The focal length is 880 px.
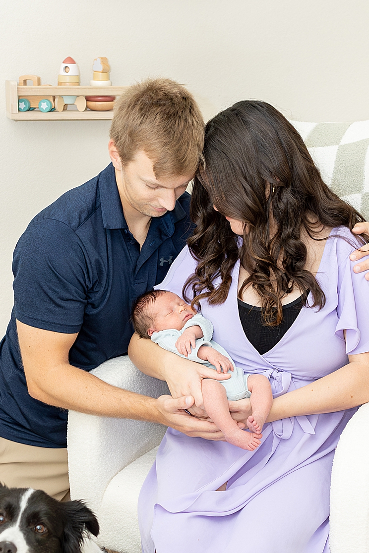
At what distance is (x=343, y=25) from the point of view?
2548mm

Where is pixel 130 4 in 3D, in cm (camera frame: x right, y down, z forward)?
(-14, -71, 240)

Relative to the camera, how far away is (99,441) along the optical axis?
5.94 feet

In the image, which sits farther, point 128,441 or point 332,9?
point 332,9

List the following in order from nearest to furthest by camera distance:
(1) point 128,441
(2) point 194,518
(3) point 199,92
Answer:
(2) point 194,518 < (1) point 128,441 < (3) point 199,92

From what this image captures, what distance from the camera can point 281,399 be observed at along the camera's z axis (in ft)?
5.58

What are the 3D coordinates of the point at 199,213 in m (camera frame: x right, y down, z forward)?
(0.03, -0.13, 1.85)

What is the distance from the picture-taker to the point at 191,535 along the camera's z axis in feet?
5.24

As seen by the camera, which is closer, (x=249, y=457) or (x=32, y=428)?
(x=249, y=457)

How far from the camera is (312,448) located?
172 centimetres

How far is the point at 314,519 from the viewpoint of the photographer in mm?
1604

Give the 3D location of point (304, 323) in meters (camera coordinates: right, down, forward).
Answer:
(0.24, 0.09, 1.73)

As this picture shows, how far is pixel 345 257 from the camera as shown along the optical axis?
176 cm

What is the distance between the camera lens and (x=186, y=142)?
1678 millimetres

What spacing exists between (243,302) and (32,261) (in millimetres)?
440

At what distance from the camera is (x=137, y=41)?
2.42 metres

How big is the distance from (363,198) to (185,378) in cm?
64

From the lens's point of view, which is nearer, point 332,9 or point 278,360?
point 278,360

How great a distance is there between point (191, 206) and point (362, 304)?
415 mm

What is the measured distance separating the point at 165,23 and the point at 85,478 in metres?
1.27

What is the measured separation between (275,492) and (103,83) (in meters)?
1.18

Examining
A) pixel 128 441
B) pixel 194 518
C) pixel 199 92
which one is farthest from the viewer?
pixel 199 92

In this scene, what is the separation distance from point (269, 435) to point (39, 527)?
0.54 metres
